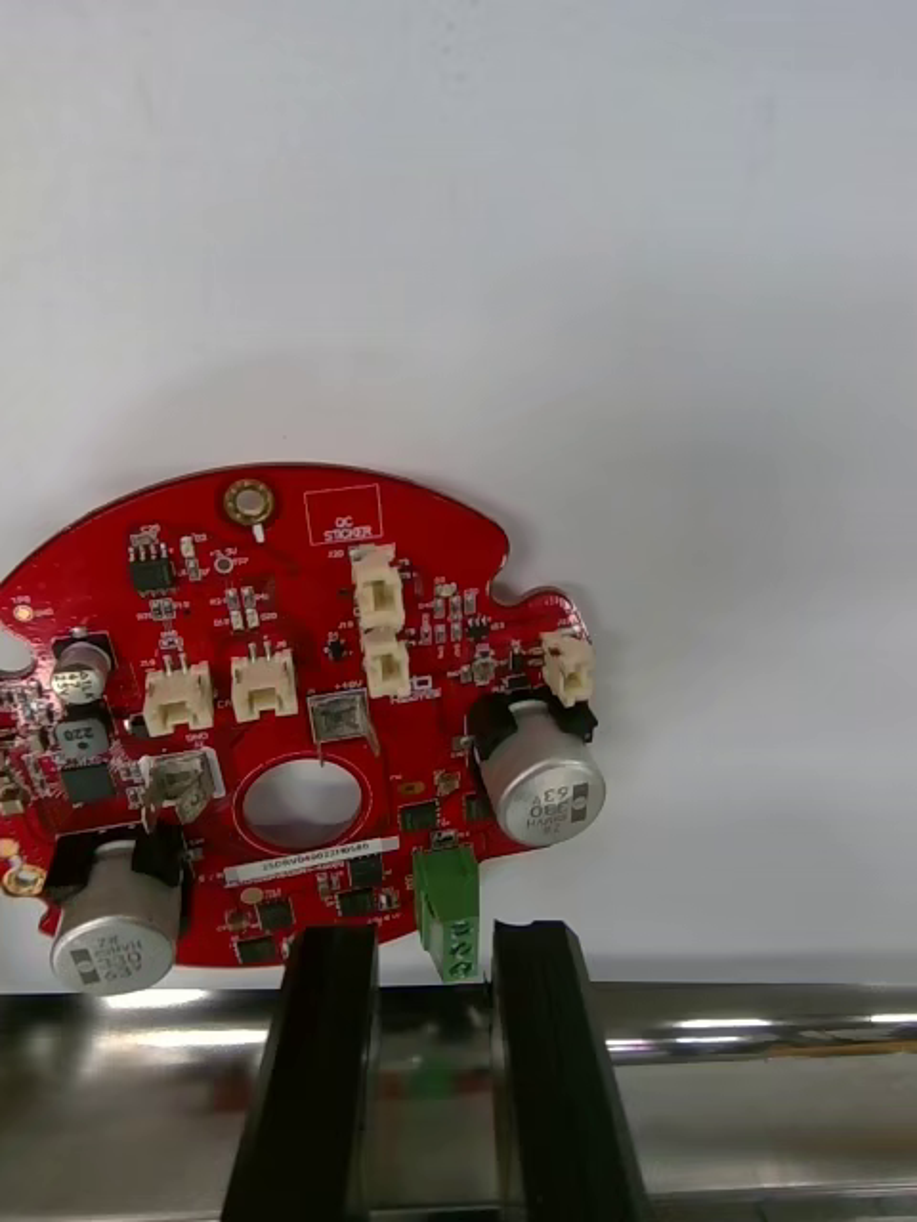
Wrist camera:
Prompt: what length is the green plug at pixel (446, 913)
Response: 0.022m

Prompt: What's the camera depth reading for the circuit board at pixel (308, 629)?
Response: 0.102m

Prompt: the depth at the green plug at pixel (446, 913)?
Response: 0.117m

